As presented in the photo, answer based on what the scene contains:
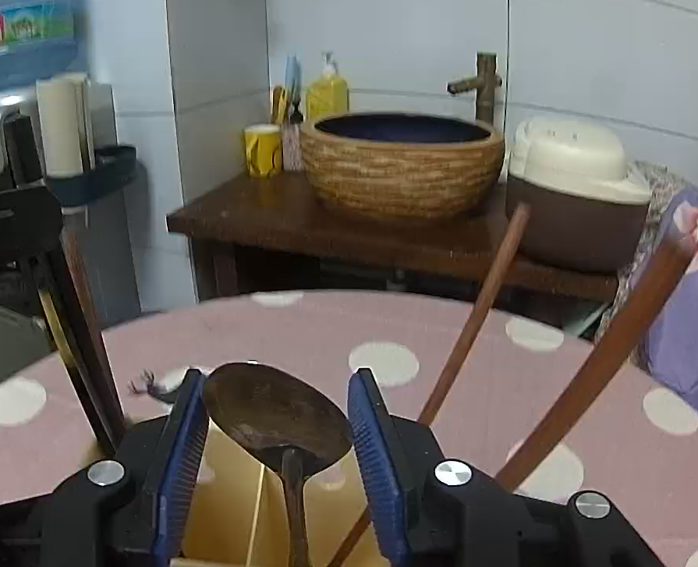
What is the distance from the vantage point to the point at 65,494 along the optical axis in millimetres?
63

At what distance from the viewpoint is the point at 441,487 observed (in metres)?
0.075

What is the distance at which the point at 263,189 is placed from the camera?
3.199ft

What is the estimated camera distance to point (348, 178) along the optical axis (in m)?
0.756

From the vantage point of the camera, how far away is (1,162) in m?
0.618

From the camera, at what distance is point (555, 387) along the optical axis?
17.45 inches

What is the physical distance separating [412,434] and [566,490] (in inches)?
12.50

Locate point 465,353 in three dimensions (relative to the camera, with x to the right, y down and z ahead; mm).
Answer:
(47, 28, 187)

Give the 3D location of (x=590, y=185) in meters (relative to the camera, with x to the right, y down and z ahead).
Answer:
(0.329, -0.125, 0.578)

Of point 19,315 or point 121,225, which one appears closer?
point 19,315

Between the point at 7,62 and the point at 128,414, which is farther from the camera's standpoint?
the point at 7,62

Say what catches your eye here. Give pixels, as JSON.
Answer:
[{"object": "spoon", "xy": [278, 421]}]

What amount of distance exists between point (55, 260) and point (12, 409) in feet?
1.103

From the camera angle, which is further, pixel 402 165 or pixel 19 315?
pixel 19 315

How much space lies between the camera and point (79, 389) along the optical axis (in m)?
0.168

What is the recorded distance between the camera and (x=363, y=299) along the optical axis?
0.584 metres

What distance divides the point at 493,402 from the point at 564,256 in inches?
12.70

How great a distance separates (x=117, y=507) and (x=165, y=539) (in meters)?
0.010
